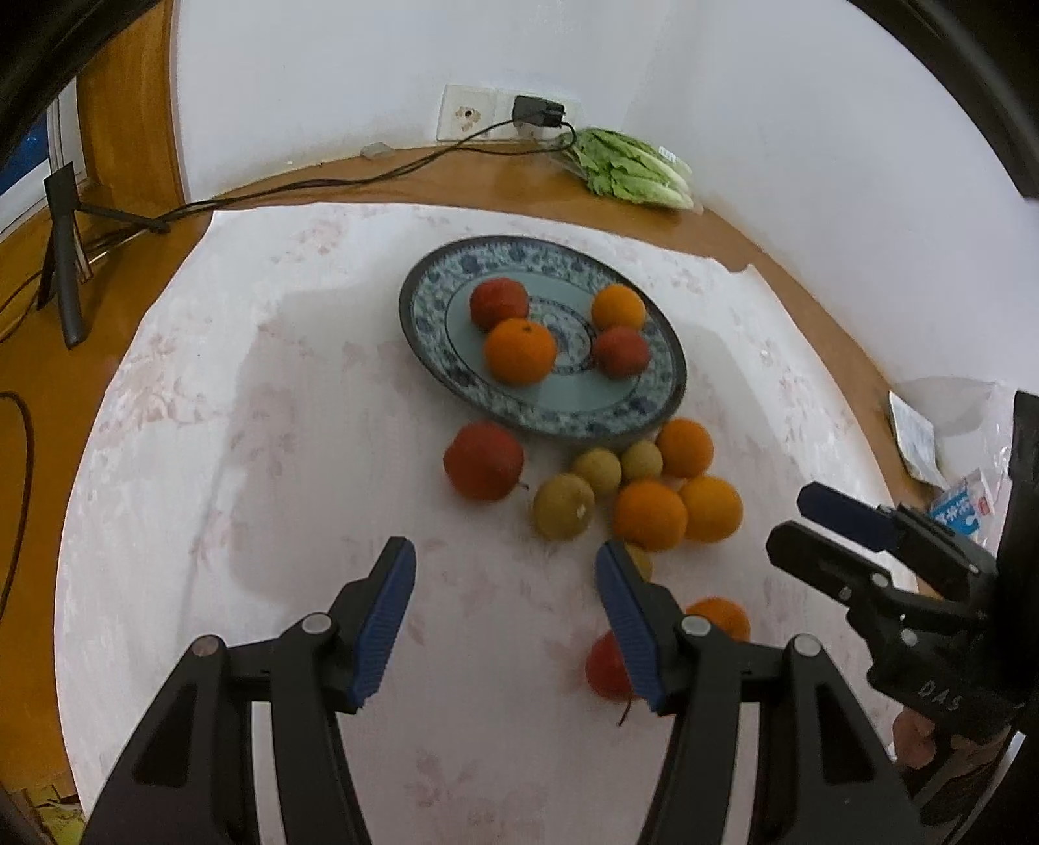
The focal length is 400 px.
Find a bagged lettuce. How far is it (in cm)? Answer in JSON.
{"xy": [634, 169], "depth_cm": 41.7}
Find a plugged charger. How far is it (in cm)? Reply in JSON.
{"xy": [538, 112], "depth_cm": 40.3}
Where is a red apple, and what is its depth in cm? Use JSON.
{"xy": [484, 460], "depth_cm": 15.3}
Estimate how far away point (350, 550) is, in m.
0.147
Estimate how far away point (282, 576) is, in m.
0.133
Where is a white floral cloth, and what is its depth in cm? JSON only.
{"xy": [260, 455], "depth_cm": 15.6}
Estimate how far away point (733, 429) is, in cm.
23.8
